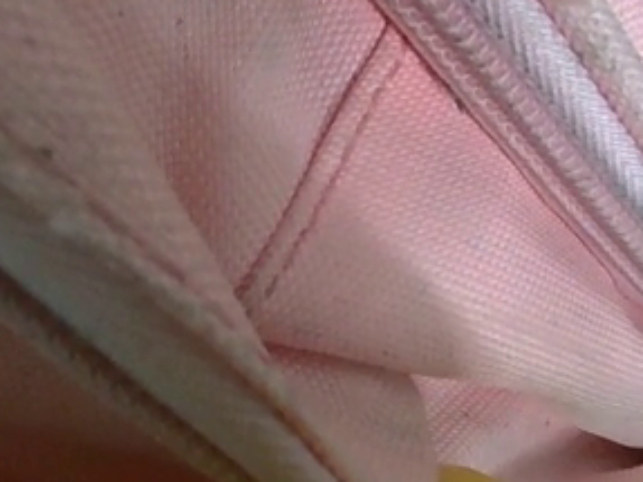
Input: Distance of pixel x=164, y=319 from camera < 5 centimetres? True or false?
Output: False.
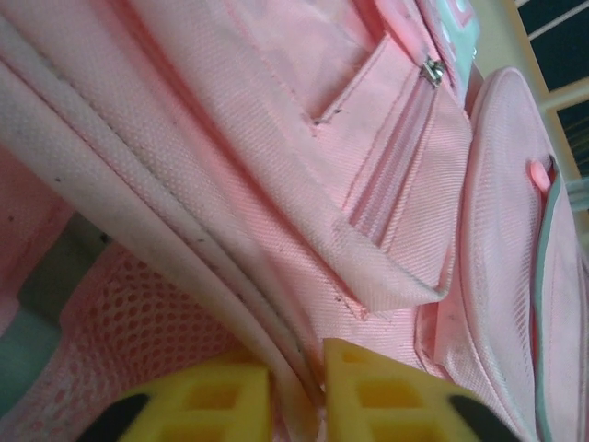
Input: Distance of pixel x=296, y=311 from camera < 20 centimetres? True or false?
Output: True.
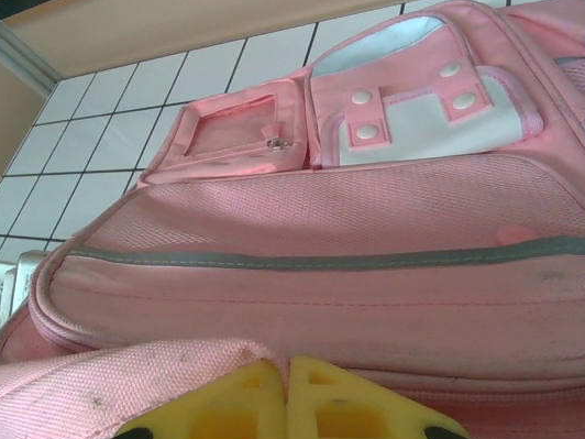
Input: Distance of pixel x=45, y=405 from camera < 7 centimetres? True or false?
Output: False.
